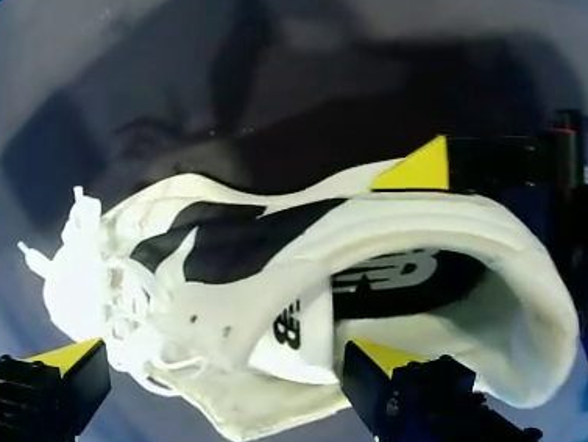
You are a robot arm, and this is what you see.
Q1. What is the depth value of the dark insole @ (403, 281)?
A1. around 15.4 centimetres

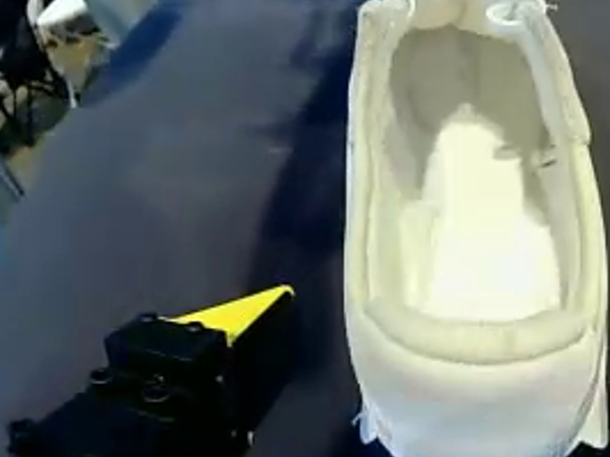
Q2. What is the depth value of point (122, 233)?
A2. around 29.5 centimetres

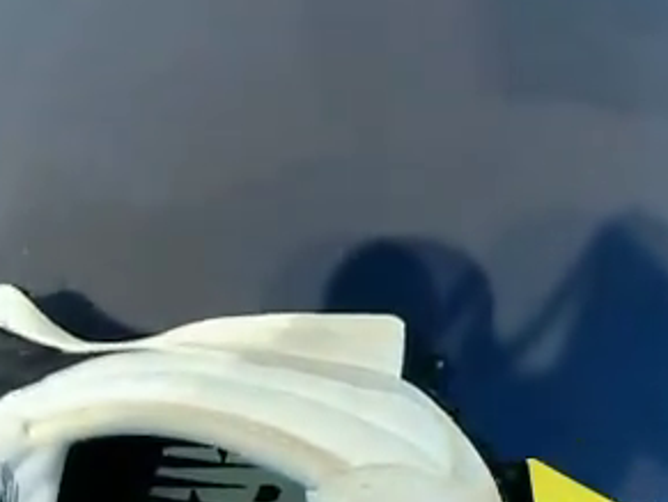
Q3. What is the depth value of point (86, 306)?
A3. around 20.7 centimetres

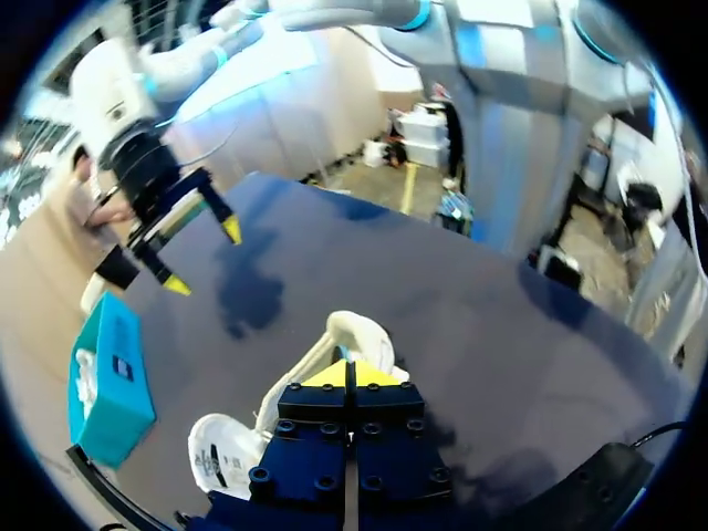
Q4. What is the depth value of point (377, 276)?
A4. around 36.4 centimetres

